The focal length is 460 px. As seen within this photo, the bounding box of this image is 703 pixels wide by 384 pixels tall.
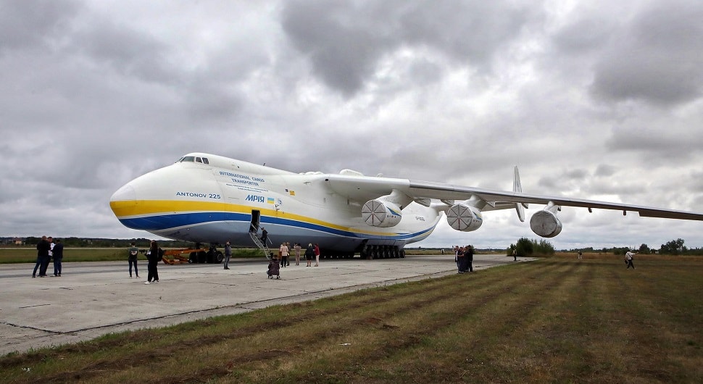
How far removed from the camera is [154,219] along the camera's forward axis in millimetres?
16703

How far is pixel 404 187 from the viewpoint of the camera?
23844 millimetres

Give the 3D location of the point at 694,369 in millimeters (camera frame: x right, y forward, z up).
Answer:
(3339, 4461, -1731)

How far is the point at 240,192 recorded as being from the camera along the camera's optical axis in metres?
19.6

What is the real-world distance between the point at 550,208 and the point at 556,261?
24.6ft

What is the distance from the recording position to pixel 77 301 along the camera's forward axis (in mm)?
7898

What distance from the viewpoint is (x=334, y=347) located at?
16.3ft

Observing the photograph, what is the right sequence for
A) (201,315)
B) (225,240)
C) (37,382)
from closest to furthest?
(37,382) → (201,315) → (225,240)

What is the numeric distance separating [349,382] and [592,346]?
10.4ft

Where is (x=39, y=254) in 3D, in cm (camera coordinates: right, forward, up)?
(-861, 1265, -173)

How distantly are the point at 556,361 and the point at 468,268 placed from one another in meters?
13.3

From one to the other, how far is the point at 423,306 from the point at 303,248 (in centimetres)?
1998

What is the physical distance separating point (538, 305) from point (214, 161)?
1489 cm

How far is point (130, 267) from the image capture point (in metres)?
12.4

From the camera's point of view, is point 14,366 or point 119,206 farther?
point 119,206

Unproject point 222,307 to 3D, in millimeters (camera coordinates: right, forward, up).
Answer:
(-2137, 7617, -1920)

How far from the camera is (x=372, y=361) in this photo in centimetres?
451

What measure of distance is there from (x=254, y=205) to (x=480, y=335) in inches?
610

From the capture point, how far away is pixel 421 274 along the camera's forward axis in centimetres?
1510

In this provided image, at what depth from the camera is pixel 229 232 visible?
62.5ft

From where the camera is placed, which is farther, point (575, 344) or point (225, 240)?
point (225, 240)

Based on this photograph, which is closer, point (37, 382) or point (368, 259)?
point (37, 382)

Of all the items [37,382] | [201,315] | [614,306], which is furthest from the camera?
[614,306]
